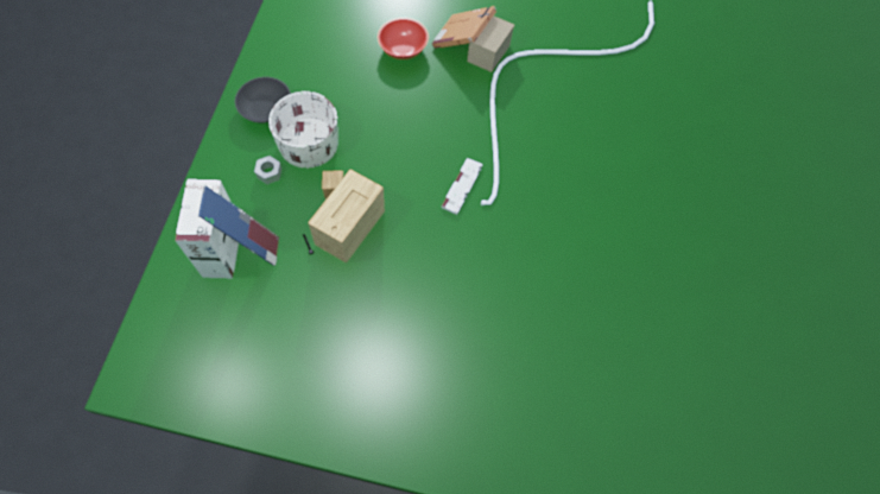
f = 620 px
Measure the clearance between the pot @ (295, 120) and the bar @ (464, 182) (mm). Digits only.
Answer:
213
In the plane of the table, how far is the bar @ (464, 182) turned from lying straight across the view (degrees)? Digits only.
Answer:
65
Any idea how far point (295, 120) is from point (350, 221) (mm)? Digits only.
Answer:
270
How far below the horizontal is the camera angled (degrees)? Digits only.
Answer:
63
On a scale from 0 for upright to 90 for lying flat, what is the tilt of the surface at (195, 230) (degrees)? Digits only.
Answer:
90
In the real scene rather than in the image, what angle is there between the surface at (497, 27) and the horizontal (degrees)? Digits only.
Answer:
0
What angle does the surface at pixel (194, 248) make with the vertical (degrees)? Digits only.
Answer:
0
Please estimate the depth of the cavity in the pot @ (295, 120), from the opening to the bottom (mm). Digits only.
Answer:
64
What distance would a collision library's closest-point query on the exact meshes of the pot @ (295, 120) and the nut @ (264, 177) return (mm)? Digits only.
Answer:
16
